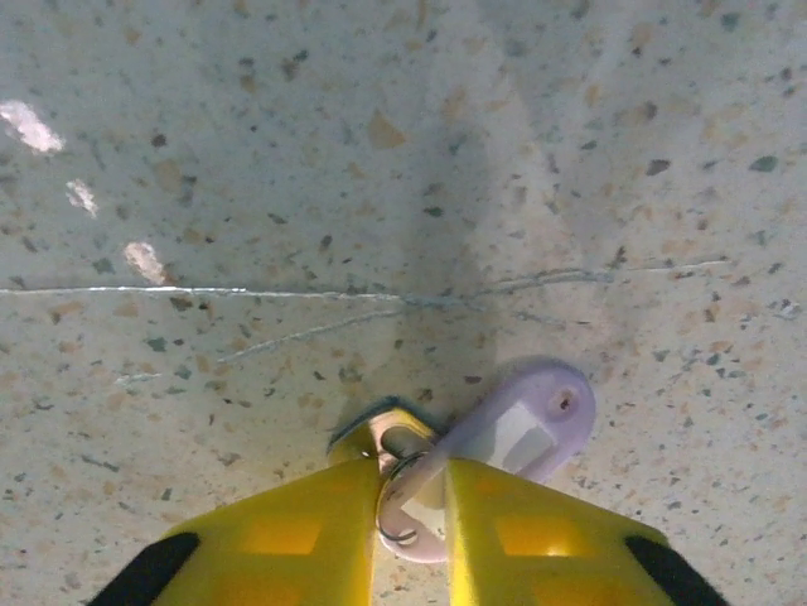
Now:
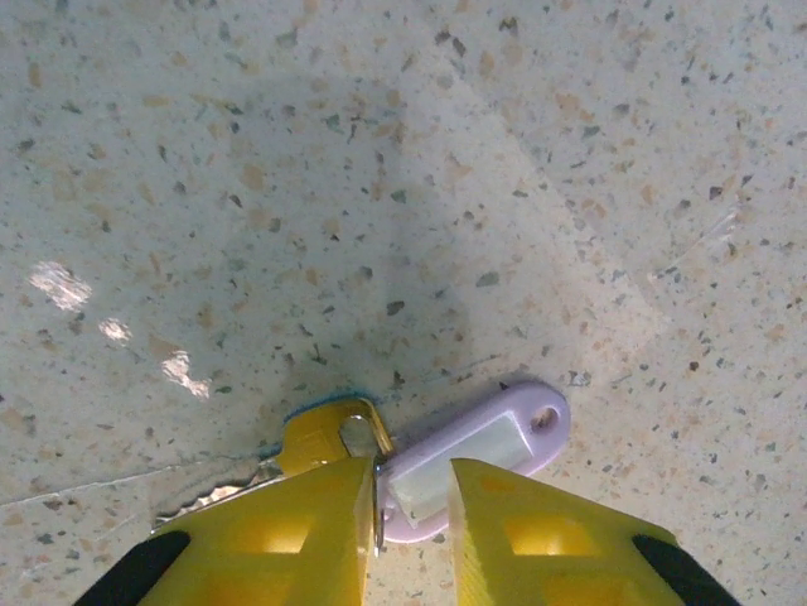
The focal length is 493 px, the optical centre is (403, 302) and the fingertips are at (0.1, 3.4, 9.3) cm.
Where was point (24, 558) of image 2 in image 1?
[126, 362]
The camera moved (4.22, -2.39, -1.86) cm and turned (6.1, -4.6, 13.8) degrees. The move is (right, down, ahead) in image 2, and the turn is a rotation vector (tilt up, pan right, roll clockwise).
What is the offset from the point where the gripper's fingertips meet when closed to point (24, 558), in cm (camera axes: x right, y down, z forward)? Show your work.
Match in image 1: (126, 362)
Lens distortion: small
Without the rotation = (126, 362) rotated by (-6.1, 4.6, -13.8) degrees = (197, 472)
Parallax in x = 197 − 24 = 173 px
Pixels from centre = 197 − 403 = -206 px
Depth = (focal length × move right − pixels from centre × move ahead) ÷ parallax = (493 × 4.22 − (-206) × (-1.86)) ÷ 173 = (2080.46 − 383.16) ÷ 173 = 1697.3 ÷ 173 = 9.8 cm
Right of the camera = (x − centre x) × depth ÷ focal length = (24 − 403) × 9.8 ÷ 493 = -7.5 cm
Down from the camera = (y − centre y) × depth ÷ focal length = (558 − 302) × 9.8 ÷ 493 = 5.1 cm
Offset = (right, down, depth) − fingertips = (-7.5, 5.1, 9.8) − (0.1, 3.4, 9.3) = (-7.6, 1.7, 0.5) cm
Between the fingers? no
